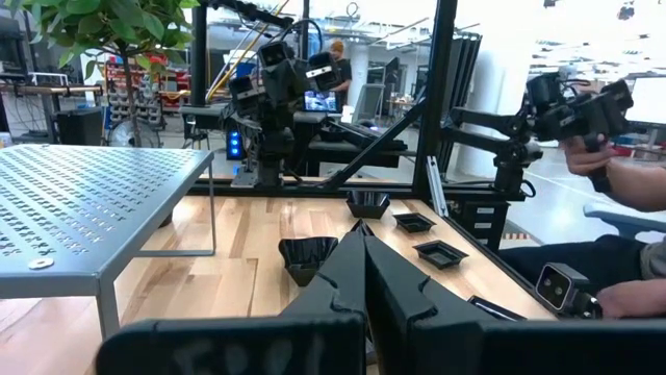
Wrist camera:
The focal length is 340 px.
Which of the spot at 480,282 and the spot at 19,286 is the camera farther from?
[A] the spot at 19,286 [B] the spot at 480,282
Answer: [B] the spot at 480,282
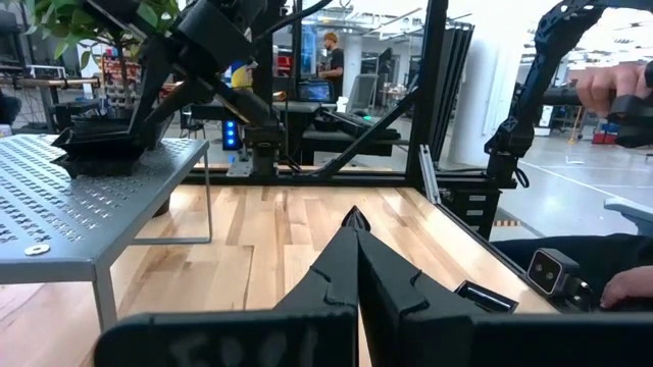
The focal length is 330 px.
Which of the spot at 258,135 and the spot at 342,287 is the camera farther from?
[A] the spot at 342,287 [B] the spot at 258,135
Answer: [B] the spot at 258,135
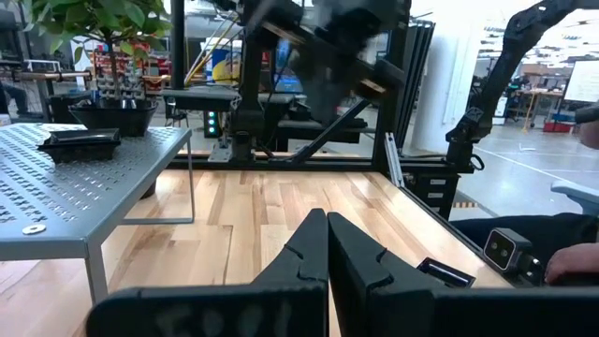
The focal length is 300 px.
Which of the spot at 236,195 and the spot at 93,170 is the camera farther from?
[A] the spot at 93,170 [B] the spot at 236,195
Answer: [B] the spot at 236,195
